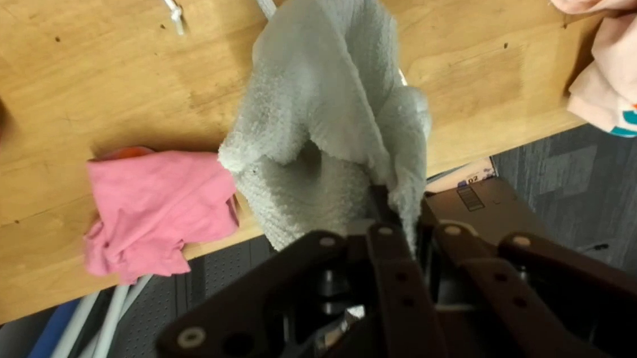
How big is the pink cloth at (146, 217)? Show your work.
Physical span ≈ 14.4 cm
Endpoints: (97, 220), (234, 212)
Span in pixels = sqrt((234 - 97)^2 + (220 - 212)^2) = 137 px
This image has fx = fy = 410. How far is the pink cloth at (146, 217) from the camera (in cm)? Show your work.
Depth = focal length * physical span / span in pixels = 410 * 14.4 / 137 = 43.1 cm
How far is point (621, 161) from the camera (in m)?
1.983
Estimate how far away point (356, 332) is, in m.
0.089
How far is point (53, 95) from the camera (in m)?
0.403
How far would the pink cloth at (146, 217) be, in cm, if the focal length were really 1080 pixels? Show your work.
Depth = focal length * physical span / span in pixels = 1080 * 14.4 / 137 = 113.5 cm
